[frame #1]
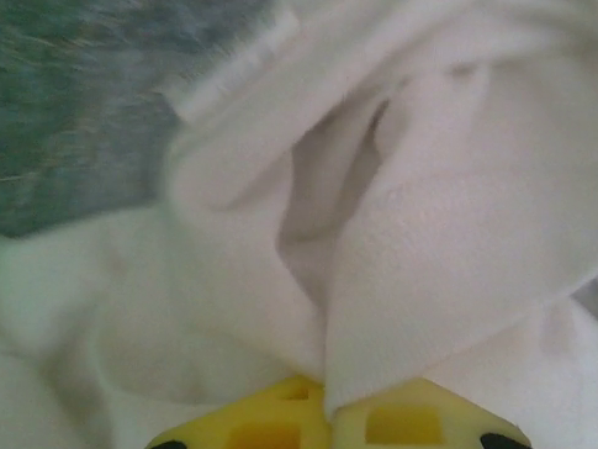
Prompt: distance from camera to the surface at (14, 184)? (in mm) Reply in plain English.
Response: Roughly 124 mm from the viewpoint.

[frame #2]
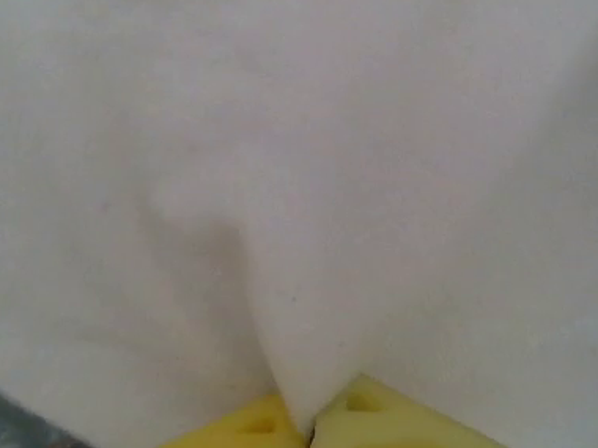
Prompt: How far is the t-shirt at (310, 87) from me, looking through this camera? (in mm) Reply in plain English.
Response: The camera is 95 mm from the t-shirt at (310, 87).

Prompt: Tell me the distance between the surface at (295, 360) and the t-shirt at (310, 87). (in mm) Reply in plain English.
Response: approx 43 mm

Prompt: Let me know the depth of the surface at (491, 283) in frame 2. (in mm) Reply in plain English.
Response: 101 mm or so.

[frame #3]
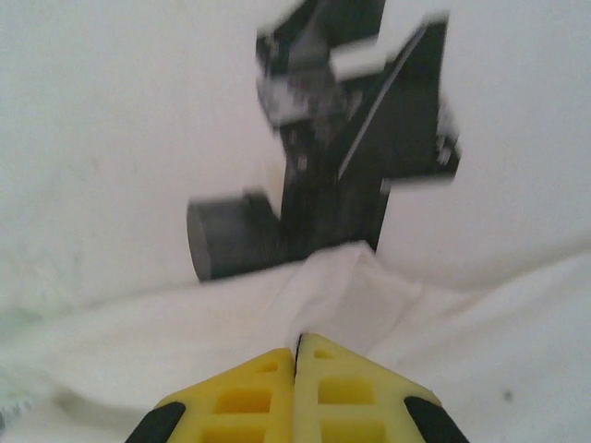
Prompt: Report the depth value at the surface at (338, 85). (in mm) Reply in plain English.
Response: It's 122 mm away.

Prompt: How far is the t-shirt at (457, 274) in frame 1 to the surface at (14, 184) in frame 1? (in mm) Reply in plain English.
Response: 108 mm or so.

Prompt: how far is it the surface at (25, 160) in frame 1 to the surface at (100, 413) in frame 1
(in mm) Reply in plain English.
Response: 64 mm

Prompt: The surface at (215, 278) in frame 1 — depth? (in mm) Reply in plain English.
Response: 109 mm, roughly.

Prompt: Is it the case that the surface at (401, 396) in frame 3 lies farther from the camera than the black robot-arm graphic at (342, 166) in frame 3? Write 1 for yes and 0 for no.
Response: 0

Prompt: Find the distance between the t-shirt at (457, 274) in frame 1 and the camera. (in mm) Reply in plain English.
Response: I'd estimate 99 mm.

